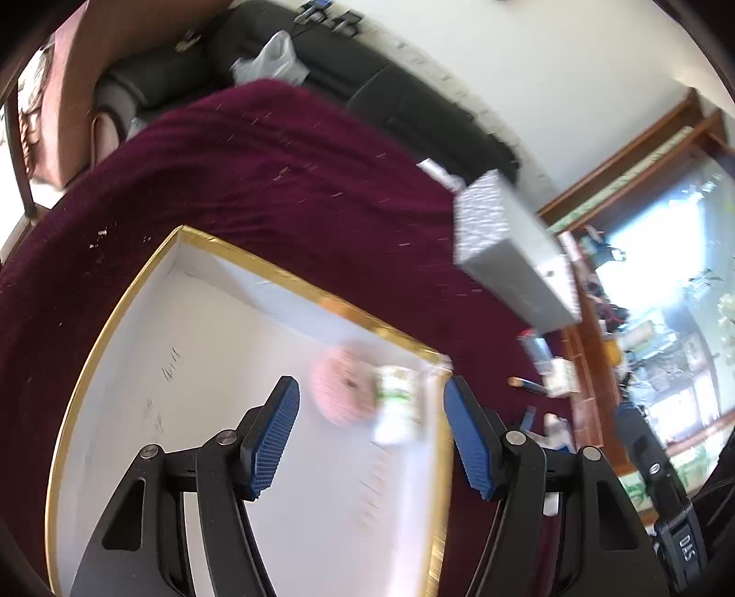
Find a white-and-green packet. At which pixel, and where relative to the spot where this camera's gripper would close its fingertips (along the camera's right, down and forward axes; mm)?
(398, 409), offset (22, 35, 62)

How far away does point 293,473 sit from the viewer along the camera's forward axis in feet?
0.50

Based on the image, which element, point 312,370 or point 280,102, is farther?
point 280,102

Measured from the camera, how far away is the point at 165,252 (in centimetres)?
13.3

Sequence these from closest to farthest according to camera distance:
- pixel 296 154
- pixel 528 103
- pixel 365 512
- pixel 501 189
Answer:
pixel 365 512, pixel 296 154, pixel 501 189, pixel 528 103

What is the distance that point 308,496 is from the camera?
151 mm

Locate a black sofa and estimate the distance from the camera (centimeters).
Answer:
[368,78], 89.9 centimeters

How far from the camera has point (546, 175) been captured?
134.6 cm

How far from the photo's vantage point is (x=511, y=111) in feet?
3.57

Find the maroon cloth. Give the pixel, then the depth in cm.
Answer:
(276,175), 26.3 cm

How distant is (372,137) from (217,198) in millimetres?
354

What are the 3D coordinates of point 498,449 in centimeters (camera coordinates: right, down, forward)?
(3.8, 4.0, 6.8)

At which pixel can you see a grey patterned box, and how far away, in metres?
(501, 244), 0.355 metres

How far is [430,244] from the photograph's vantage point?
383 millimetres

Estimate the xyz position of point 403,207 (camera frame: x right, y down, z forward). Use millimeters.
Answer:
(50, -150, 384)

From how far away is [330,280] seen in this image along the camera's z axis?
0.25 meters

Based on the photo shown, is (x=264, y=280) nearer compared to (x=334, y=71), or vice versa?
(x=264, y=280)

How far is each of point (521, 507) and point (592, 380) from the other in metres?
1.17

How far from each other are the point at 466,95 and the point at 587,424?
63.61 inches

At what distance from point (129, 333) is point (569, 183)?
205.8 cm

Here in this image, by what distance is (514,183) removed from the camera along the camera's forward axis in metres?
1.28
